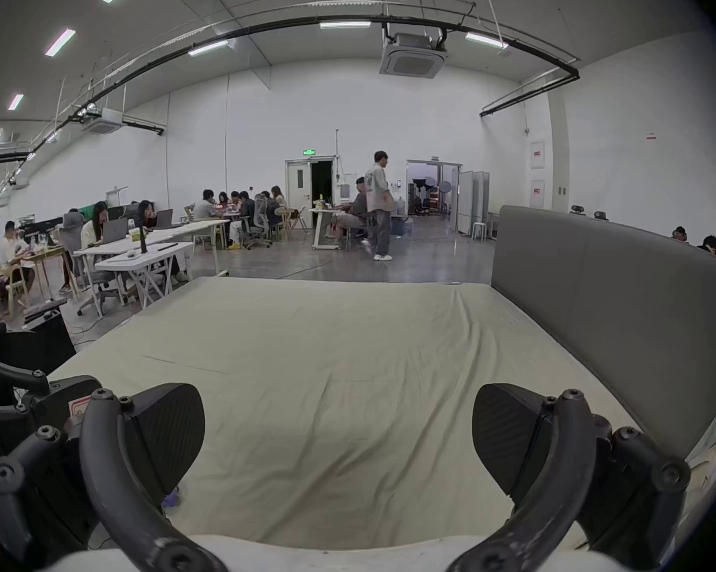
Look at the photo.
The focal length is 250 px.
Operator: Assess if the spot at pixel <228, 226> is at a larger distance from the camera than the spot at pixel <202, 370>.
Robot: Yes.
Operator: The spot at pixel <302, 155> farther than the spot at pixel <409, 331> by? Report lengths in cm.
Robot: 536 centimeters.
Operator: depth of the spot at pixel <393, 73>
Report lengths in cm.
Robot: 328 centimeters.
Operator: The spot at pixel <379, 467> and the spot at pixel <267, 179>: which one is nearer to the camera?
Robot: The spot at pixel <379, 467>.
